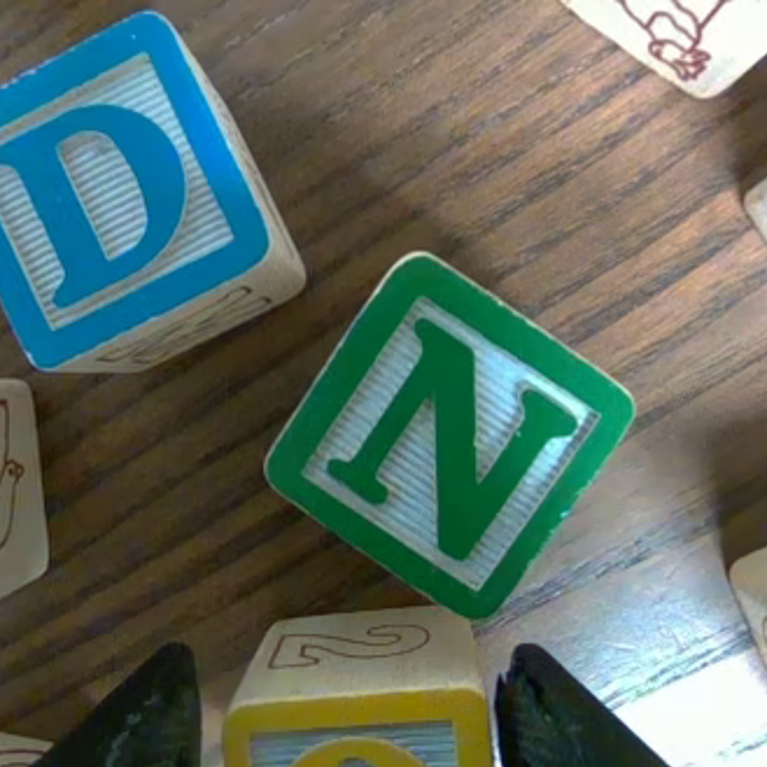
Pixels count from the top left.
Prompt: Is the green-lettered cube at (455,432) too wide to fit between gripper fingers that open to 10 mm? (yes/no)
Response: yes

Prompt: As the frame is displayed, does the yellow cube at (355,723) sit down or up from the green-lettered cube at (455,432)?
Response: down

